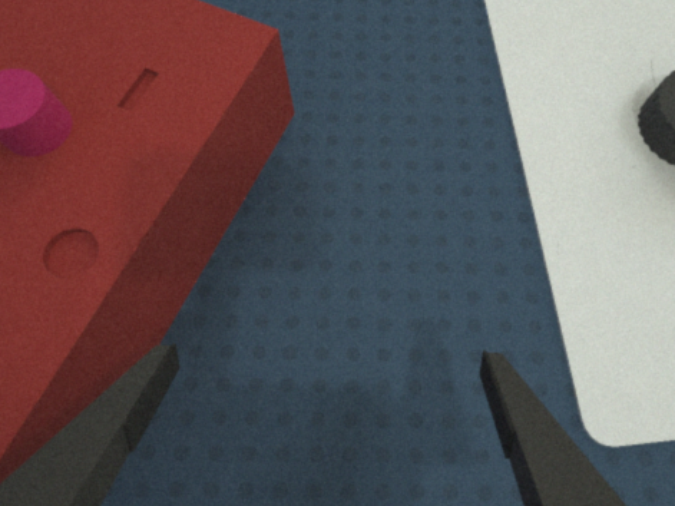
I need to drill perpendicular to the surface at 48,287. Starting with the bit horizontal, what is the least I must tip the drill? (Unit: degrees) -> roughly 90 deg
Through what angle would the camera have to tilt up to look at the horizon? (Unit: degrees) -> roughly 69 deg
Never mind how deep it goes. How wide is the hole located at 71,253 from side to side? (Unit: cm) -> roughly 1.9 cm
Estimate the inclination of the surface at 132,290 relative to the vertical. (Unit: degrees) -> roughly 0 deg
